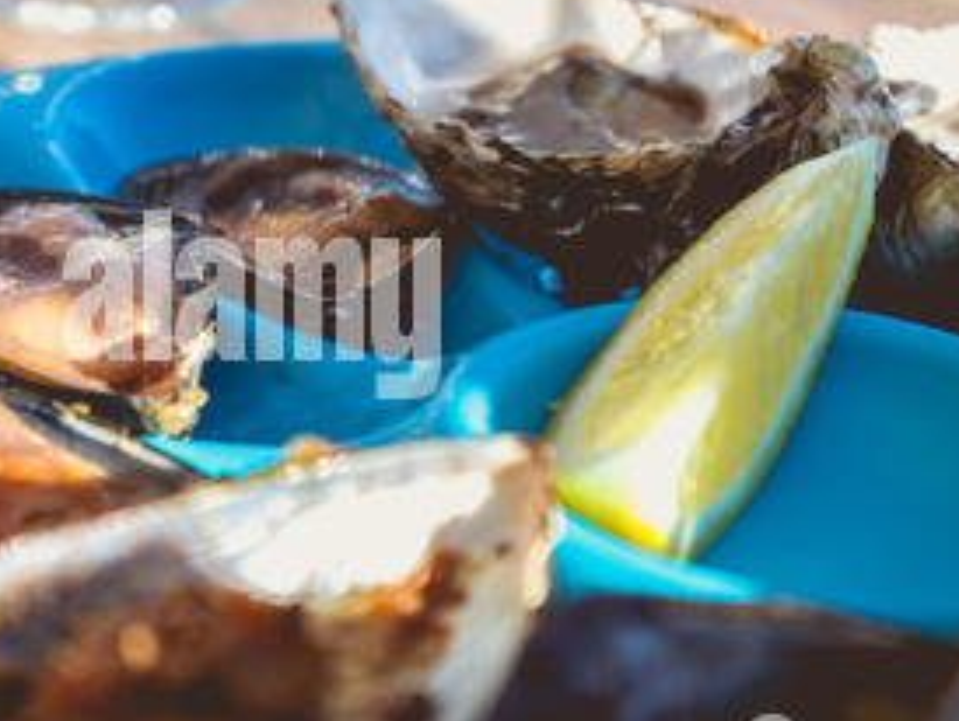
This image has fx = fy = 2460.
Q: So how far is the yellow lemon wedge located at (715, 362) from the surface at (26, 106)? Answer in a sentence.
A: The estimated distance from the surface at (26, 106) to the yellow lemon wedge located at (715, 362) is 12.5 centimetres.
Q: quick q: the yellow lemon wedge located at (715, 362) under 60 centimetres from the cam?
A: Yes.
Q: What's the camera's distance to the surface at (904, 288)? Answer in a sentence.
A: Along the camera's viewing axis, the surface at (904, 288) is 31.4 centimetres out.
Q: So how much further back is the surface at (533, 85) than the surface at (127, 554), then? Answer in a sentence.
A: Depth-wise, the surface at (533, 85) exceeds the surface at (127, 554) by 13.3 centimetres.
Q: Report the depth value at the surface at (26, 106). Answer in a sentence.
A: In this image, the depth of the surface at (26, 106) is roughly 35.2 centimetres.
